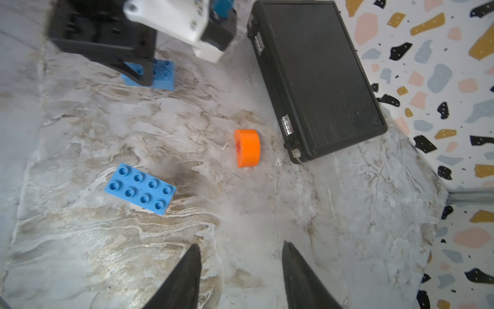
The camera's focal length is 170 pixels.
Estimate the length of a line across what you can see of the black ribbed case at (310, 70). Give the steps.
Physical size ≈ 20.4 cm
Endpoints: (266, 86), (356, 54)
Size in the image = √((356 - 266)² + (86 - 54)²) = 96 px
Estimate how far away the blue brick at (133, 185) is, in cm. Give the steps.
Physical size ≈ 6.4 cm
Endpoints: (112, 176), (169, 202)
Size in the image = √((169 - 112)² + (202 - 176)²) = 63 px
Depth = focal length · physical size / size in the image = 170 · 6.4 / 63 = 17.3 cm
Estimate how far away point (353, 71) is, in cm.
35.2
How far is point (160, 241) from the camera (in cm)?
24.9
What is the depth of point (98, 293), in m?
0.217
